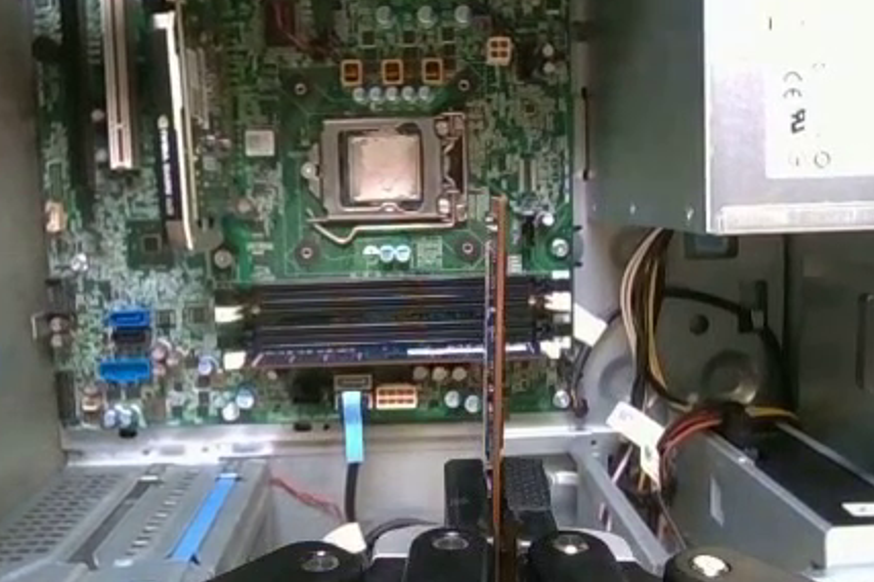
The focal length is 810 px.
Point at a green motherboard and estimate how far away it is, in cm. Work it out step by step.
Pixel: (371, 85)
Endpoints: (43, 163), (569, 148)
Size in the image = sqrt((569 - 43)^2 + (163 - 148)^2) = 526 px
Actual size ≈ 24.3 cm
Distance = focal length * actual size / size in the image = 810 * 24.3 / 526 = 37.4 cm
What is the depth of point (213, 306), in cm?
37.9
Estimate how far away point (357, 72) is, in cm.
36.6
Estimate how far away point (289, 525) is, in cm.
39.9
